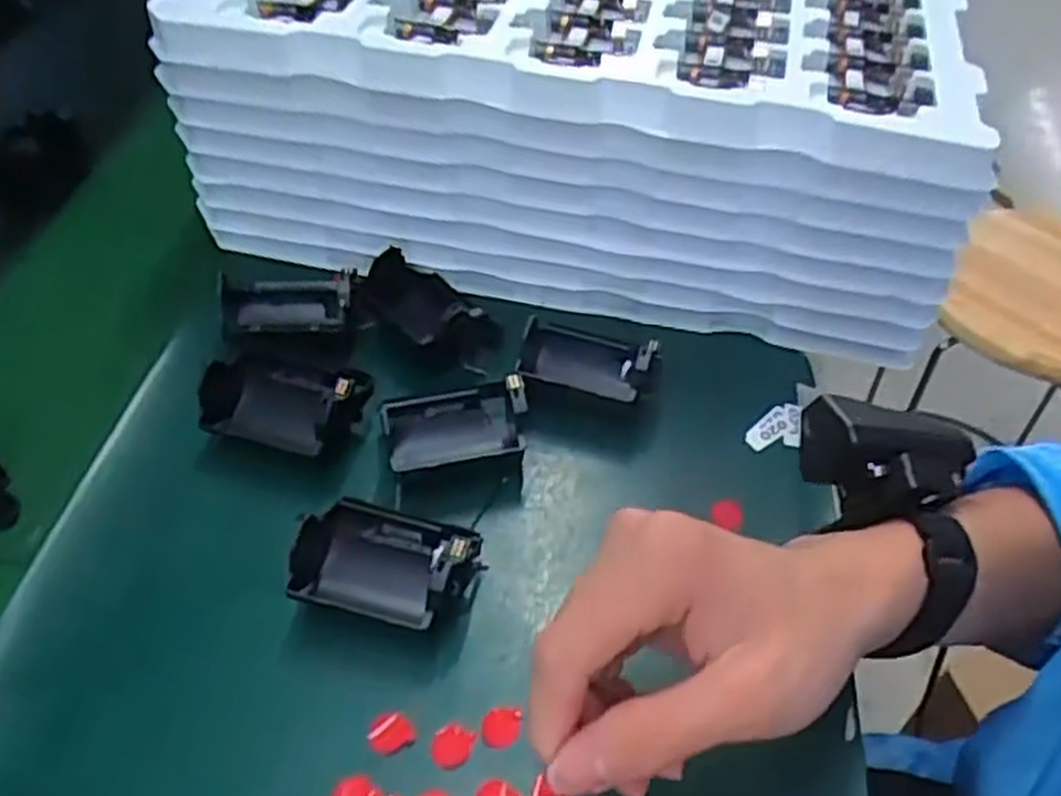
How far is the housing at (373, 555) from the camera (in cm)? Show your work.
Edge pixels: (294, 539), (473, 585)
Real size: about 8.1 cm
Size in the image = sqrt((473 - 294)^2 + (585 - 539)^2) = 185 px
Focal length: about 880 px
Distance from the camera = focal length * real size / size in the image = 880 * 8.1 / 185 = 38.5 cm
